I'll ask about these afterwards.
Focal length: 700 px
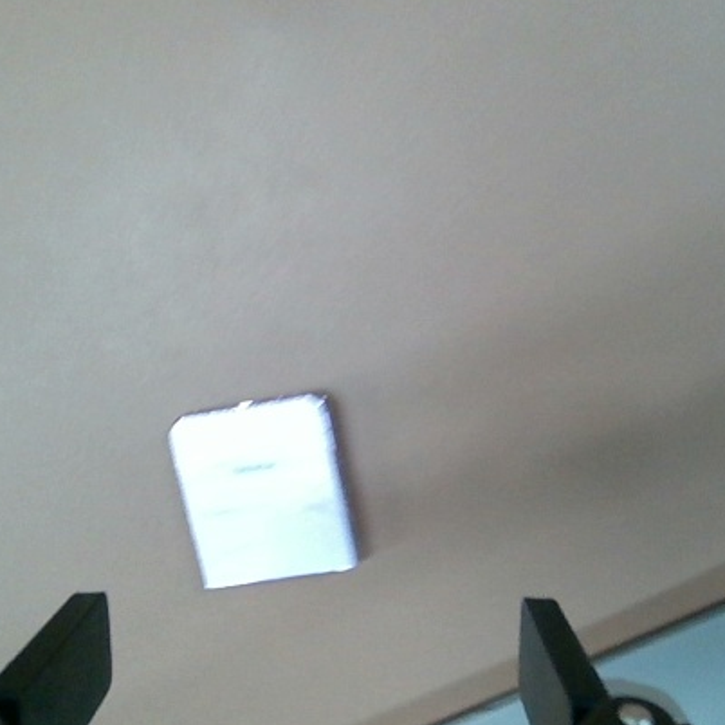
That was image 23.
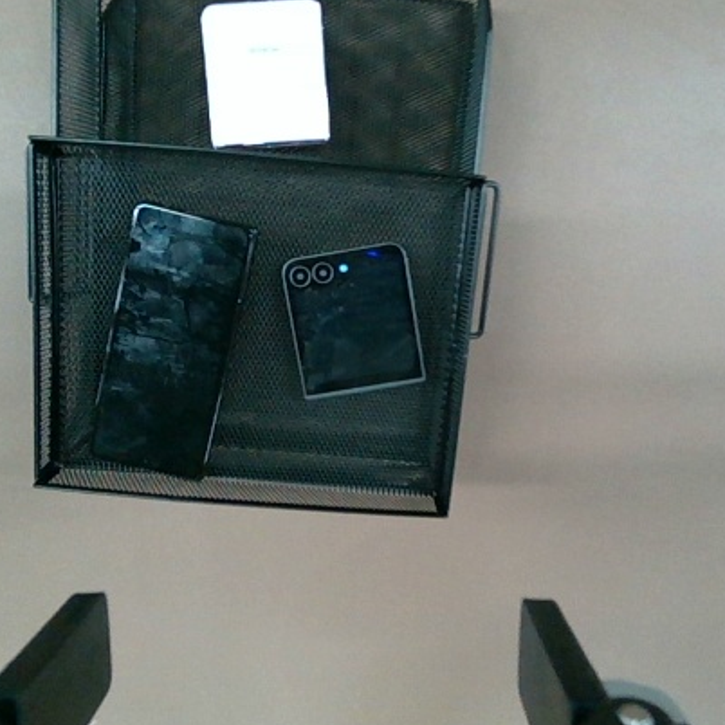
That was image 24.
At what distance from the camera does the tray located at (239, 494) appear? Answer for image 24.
Approx. 414 mm
